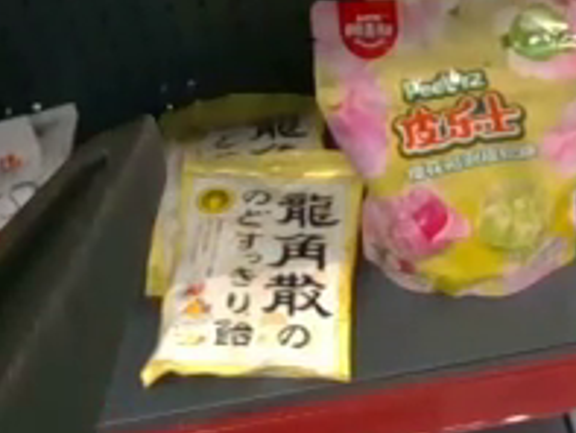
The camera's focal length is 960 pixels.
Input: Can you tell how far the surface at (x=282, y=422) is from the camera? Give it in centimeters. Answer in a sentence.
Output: Along the camera's viewing axis, the surface at (x=282, y=422) is 62.3cm out.
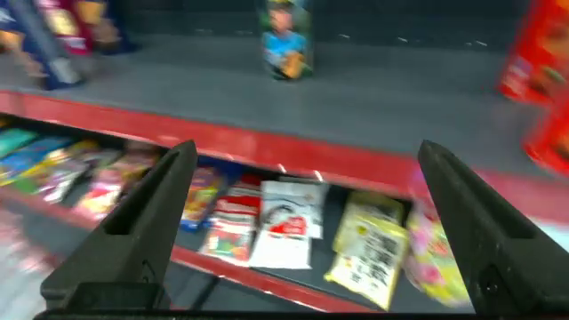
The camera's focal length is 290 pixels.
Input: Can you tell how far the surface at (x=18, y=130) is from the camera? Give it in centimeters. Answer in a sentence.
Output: Along the camera's viewing axis, the surface at (x=18, y=130) is 115.0cm out.
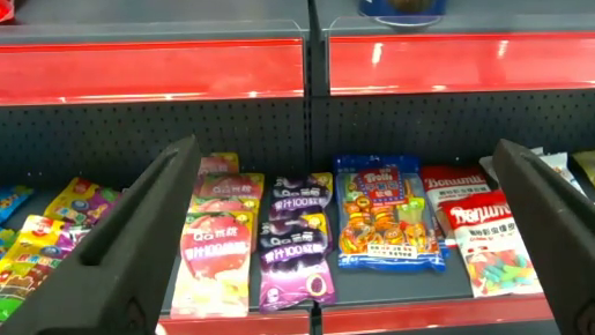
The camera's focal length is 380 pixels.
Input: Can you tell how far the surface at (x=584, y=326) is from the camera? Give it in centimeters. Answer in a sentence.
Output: Along the camera's viewing axis, the surface at (x=584, y=326) is 8.0cm out.
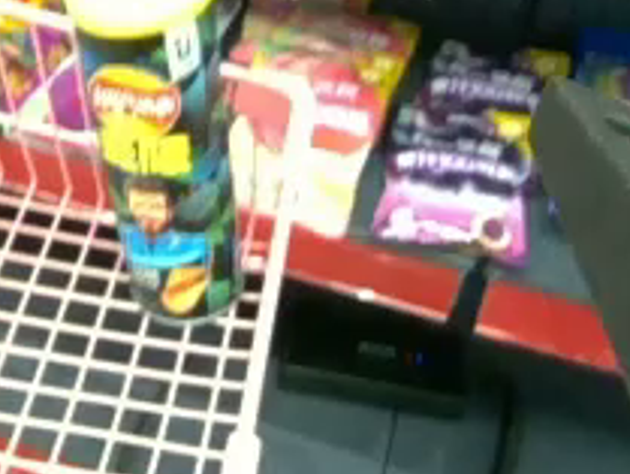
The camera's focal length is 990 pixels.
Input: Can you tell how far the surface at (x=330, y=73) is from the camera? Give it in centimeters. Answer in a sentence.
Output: Along the camera's viewing axis, the surface at (x=330, y=73) is 82.0cm out.
